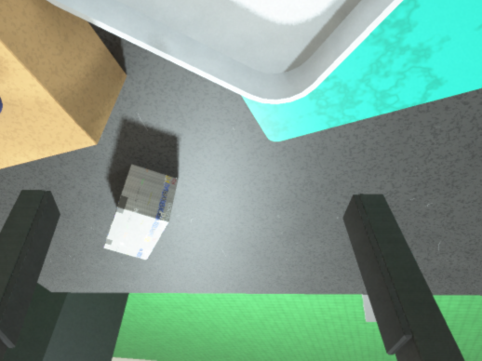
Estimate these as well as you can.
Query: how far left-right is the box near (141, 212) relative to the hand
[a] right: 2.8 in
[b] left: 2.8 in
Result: [b] left: 2.8 in
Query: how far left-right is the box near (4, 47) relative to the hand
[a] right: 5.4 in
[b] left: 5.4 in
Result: [b] left: 5.4 in
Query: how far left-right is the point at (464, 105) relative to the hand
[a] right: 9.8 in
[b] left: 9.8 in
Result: [a] right: 9.8 in
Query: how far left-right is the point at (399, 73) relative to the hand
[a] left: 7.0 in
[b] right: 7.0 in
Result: [b] right: 7.0 in
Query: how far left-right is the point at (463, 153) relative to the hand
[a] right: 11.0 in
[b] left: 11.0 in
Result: [a] right: 11.0 in
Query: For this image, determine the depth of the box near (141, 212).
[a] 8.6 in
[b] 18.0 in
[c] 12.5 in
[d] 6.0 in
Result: [b] 18.0 in
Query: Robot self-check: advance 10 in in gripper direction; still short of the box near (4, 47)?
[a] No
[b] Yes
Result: [a] No
